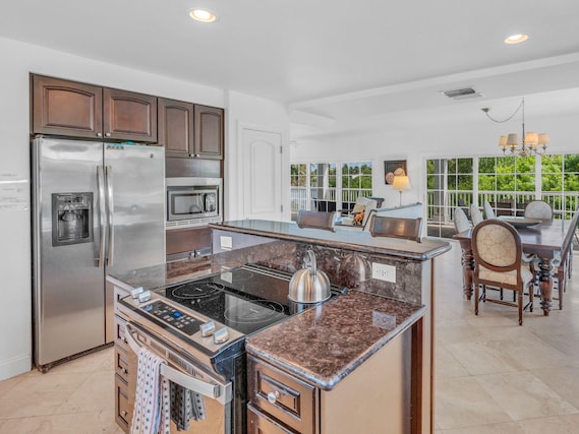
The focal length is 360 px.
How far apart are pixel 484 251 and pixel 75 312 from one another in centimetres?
375

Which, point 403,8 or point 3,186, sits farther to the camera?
point 3,186

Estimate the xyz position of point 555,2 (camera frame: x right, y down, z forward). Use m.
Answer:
(1.58, -1.28, 2.11)

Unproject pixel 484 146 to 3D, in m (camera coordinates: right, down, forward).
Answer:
(3.94, -1.42, 7.19)

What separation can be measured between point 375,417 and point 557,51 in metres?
3.13

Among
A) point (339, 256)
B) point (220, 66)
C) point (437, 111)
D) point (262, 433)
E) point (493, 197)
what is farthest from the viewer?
point (493, 197)

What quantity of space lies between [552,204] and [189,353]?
25.6 ft

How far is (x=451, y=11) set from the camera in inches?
87.7

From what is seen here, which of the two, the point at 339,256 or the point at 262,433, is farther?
the point at 339,256

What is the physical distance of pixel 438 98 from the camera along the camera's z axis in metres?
4.14

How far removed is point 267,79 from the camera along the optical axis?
3.66 m

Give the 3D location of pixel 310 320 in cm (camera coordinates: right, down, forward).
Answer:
(8, 40, 140)

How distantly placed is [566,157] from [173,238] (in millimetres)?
7106

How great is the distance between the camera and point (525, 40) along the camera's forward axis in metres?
2.63

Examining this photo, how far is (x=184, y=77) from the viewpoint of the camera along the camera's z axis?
11.7ft

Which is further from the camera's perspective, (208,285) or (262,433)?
(208,285)

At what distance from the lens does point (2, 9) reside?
7.32ft

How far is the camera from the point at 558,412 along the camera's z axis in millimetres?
2166

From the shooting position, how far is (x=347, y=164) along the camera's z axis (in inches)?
367

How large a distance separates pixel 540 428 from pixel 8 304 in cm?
362

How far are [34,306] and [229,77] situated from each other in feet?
8.55

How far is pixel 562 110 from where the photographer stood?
19.2 ft

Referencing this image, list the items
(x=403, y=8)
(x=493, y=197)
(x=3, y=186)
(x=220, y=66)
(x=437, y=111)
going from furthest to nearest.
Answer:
(x=493, y=197) → (x=437, y=111) → (x=220, y=66) → (x=3, y=186) → (x=403, y=8)
